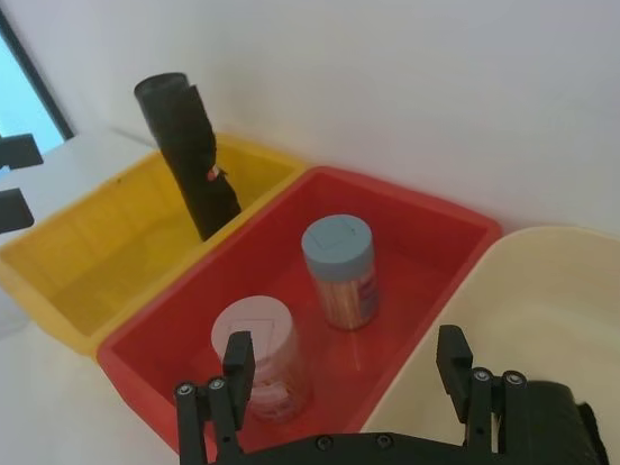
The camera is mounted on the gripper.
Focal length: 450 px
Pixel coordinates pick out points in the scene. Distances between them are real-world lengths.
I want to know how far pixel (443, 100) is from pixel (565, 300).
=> 172 millimeters.
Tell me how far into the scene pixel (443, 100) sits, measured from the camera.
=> 308 millimeters.
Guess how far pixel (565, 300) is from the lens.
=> 319 millimeters.
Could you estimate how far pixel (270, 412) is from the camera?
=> 289 millimeters.
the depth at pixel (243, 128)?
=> 478 millimeters.
